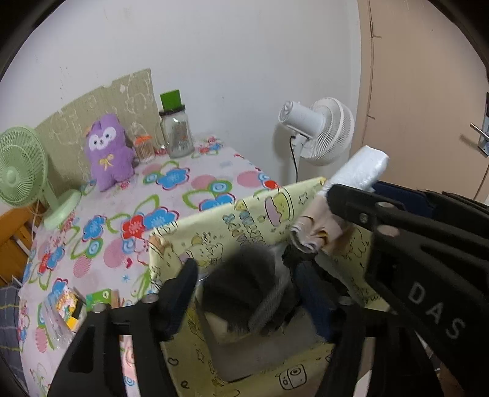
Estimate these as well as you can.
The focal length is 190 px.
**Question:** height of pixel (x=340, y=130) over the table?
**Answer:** 26 millimetres

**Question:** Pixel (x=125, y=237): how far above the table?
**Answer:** 0 millimetres

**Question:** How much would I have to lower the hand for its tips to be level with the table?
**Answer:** 99 millimetres

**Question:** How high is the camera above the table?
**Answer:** 215 millimetres

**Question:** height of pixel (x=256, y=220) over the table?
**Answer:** 73 millimetres

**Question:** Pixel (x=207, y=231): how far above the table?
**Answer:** 81 millimetres

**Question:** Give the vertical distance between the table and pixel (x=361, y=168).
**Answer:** 159 millimetres

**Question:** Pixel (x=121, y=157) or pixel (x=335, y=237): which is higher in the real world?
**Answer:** pixel (x=335, y=237)

